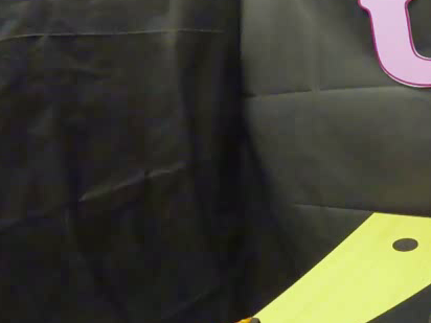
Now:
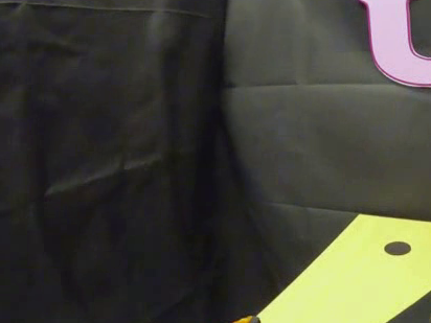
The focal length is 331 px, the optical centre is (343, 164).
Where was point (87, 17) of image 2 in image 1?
[105, 42]
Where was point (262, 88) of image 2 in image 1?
[278, 96]
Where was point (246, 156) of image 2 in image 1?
[268, 161]
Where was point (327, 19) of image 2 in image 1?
[334, 27]
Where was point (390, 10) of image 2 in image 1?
[391, 15]
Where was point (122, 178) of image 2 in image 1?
[149, 185]
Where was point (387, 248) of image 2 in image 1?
[395, 244]
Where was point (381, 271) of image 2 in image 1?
[386, 267]
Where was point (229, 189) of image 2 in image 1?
[254, 193]
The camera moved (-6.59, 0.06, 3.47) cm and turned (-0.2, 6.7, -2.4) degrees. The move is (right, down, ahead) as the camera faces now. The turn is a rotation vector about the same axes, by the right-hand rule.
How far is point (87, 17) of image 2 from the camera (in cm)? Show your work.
In image 1: (105, 42)
Lens distortion: too large to triangulate
Depth: about 46.0 cm
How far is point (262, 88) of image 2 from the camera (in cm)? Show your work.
In image 1: (278, 96)
Lens distortion: too large to triangulate
Depth: about 91.4 cm
